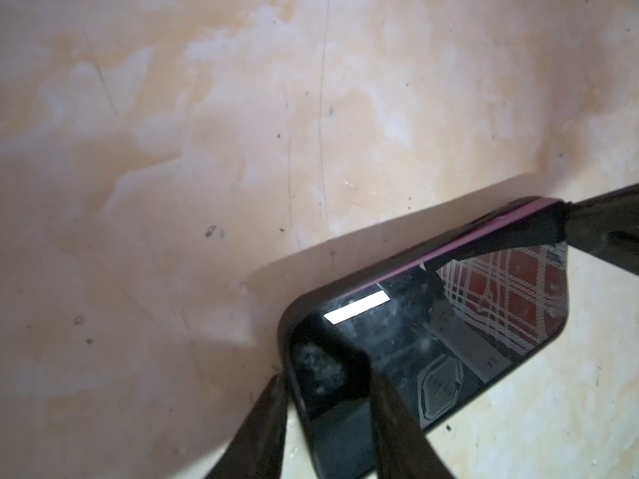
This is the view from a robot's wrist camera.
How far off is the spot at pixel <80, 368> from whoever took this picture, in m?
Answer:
~0.08 m
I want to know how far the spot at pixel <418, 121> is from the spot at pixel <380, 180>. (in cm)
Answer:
~3 cm
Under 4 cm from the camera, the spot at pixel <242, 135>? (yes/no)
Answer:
No
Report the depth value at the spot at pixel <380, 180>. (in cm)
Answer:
~11 cm
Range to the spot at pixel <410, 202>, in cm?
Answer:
~11 cm
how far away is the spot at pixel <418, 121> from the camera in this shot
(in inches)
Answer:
~4 in
